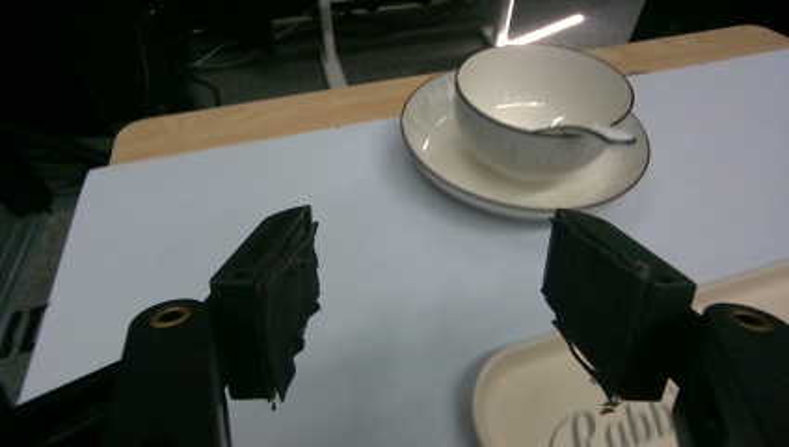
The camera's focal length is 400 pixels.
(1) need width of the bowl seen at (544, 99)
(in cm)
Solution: roughly 10.7 centimeters
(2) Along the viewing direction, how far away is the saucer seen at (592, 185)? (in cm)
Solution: roughly 28.6 centimeters
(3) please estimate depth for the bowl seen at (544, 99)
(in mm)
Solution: roughly 311 millimeters
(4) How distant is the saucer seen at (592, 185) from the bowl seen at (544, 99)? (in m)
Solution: roughly 0.077 meters
